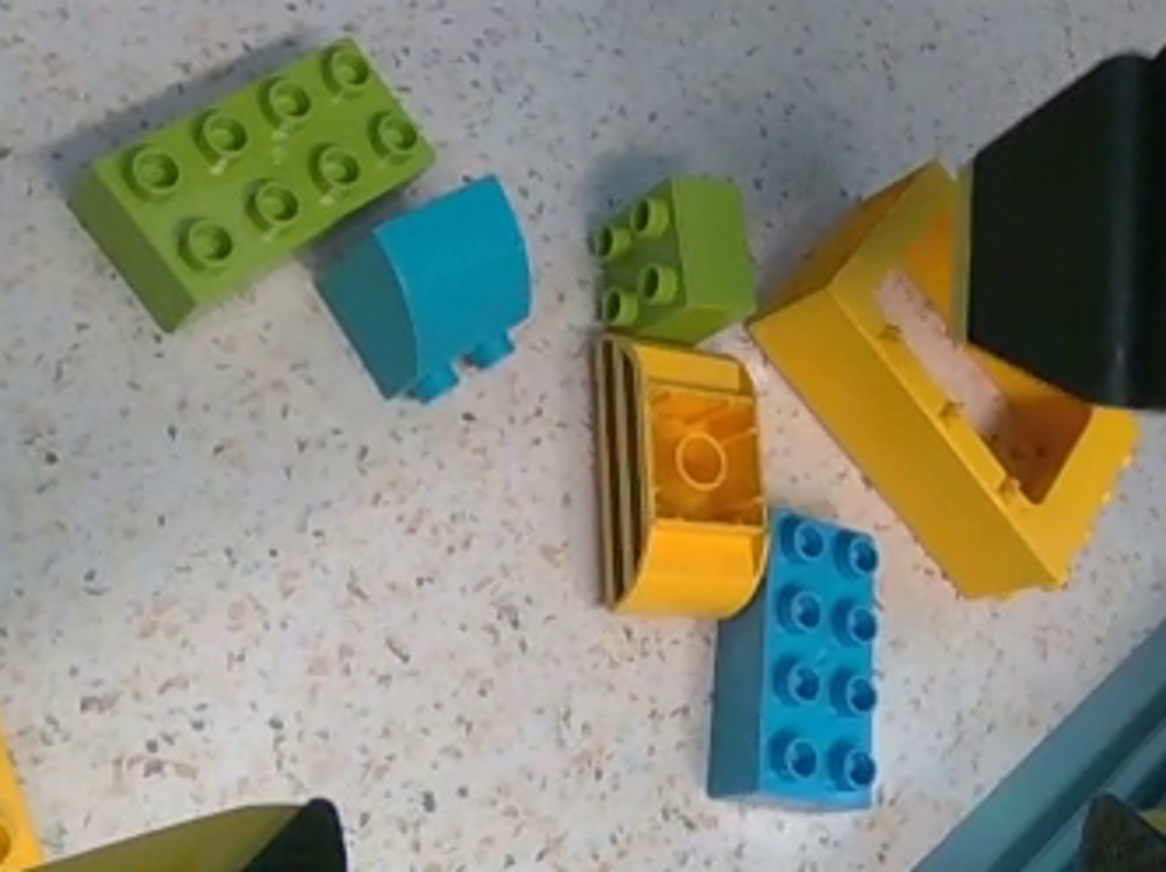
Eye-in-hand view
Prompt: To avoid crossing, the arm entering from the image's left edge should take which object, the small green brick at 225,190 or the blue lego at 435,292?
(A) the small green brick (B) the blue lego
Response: A

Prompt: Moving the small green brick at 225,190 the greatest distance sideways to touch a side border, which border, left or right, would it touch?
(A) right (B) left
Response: A

